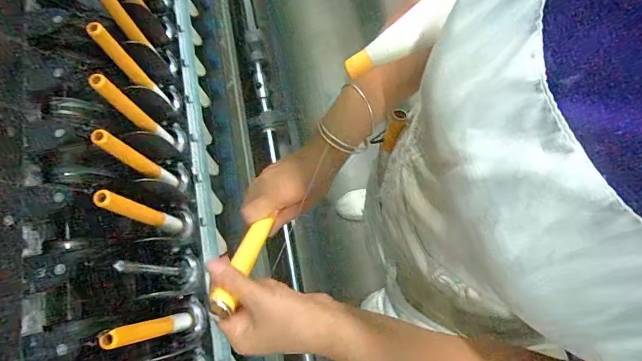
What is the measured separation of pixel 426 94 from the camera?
0.903 ft

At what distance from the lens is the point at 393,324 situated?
0.35 meters

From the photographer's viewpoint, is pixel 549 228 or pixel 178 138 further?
pixel 178 138

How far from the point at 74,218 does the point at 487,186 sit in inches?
16.20

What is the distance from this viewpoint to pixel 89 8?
48.2 centimetres

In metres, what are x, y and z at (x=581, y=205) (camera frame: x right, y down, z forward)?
(0.125, 0.012, 0.186)

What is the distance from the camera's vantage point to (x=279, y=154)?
1.33 meters

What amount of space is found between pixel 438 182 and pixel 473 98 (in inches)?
2.76

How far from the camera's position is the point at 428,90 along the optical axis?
273 mm

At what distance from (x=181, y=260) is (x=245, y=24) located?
0.98 metres

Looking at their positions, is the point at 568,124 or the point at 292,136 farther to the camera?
the point at 292,136

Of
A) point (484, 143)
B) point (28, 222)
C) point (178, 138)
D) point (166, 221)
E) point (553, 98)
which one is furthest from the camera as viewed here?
point (178, 138)

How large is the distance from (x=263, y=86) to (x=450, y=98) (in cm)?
117.1

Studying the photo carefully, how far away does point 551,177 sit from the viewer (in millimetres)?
196

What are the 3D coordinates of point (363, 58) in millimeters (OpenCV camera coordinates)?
(36, -102, 325)

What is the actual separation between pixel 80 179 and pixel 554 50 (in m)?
0.46

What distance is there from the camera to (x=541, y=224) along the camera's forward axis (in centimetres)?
20.3

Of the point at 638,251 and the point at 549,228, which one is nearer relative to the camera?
the point at 638,251

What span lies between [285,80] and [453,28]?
1.20 metres

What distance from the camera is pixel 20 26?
0.42 metres

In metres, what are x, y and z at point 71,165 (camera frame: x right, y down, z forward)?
(-0.277, -0.017, 0.433)

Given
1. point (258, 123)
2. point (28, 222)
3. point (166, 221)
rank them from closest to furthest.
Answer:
point (28, 222), point (166, 221), point (258, 123)

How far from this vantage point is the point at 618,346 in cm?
18.6
